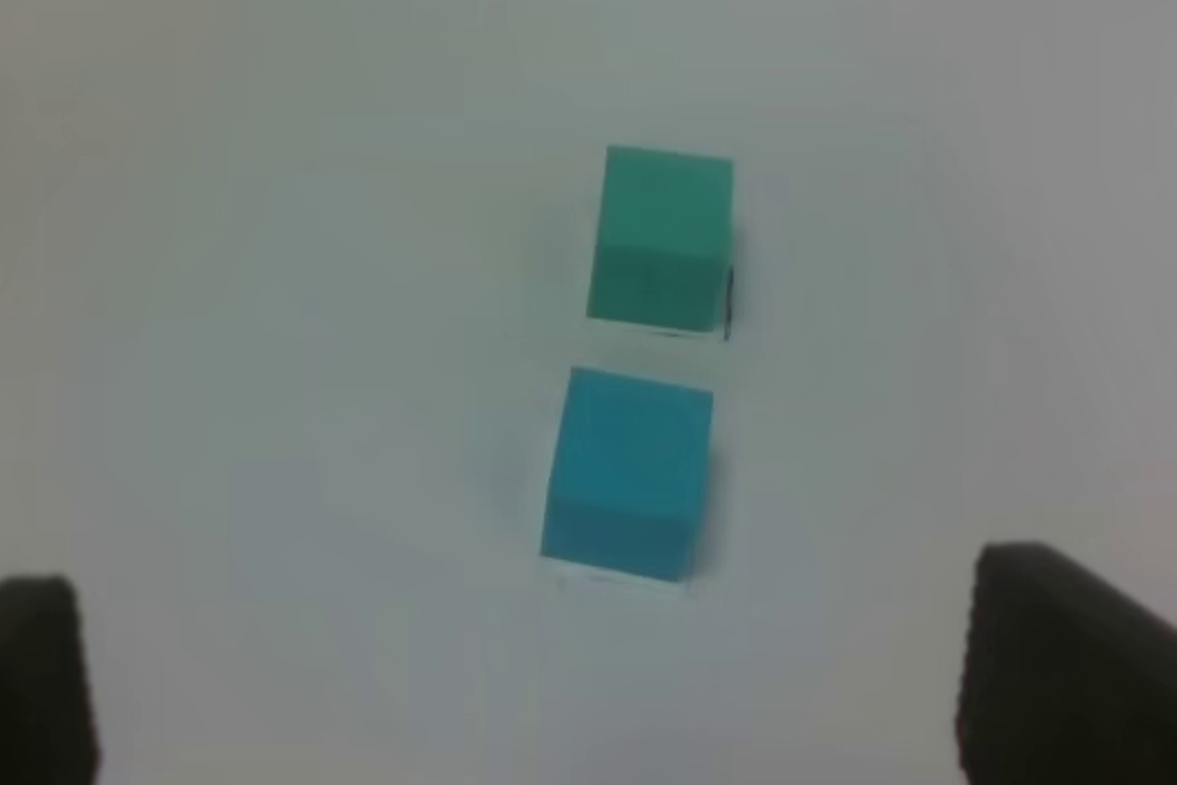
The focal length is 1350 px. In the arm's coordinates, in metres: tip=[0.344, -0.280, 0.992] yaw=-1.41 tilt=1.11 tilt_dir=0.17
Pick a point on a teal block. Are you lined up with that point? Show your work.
Teal block: pixel (660, 237)
Going straight down, the gripper lands: below the image
Error right in the image ≈ 0.061 m
Error up in the image ≈ 0.222 m
Image right, in the arm's axes = (cos(yaw), sin(yaw)) = (cos(-1.41), sin(-1.41)) = (0.160, -0.987)
Image up, in the arm's axes = (-sin(yaw), cos(yaw)) = (0.987, 0.160)
Move = error right * image right + error up * image up = 0.061 * (0.160, -0.987) + 0.222 * (0.987, 0.160) = (0.229, -0.025) m
Target = tip + move = (0.344, -0.280) + (0.229, -0.025) = (0.573, -0.305) m
Distance to move = sqrt(0.229^2 + (-0.025)^2) = 0.230 m
Lined up (within 0.02 m)? 0.230 >= 0.02, so no
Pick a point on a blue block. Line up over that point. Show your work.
Blue block: pixel (627, 471)
Going straight down, the gripper lands: below the image
Error right in the image ≈ 0.044 m
Error up in the image ≈ 0.142 m
Image right, in the arm's axes = (cos(yaw), sin(yaw)) = (cos(-1.41), sin(-1.41)) = (0.160, -0.987)
Image up, in the arm's axes = (-sin(yaw), cos(yaw)) = (0.987, 0.160)
Move = error right * image right + error up * image up = 0.044 * (0.160, -0.987) + 0.142 * (0.987, 0.160) = (0.147, -0.021) m
Target = tip + move = (0.344, -0.280) + (0.147, -0.021) = (0.491, -0.301) m
Distance to move = sqrt(0.147^2 + (-0.021)^2) = 0.148 m
Lined up already (within 0.02 m)? 0.148 >= 0.02, so no
